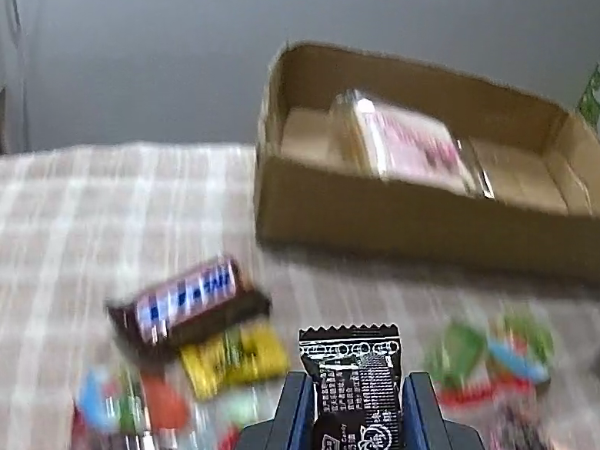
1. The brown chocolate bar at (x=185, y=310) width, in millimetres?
33
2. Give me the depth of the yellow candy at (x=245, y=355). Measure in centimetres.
21.2
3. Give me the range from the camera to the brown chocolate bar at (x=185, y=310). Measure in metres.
0.207
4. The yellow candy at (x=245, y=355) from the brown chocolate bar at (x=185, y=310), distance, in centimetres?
3.5
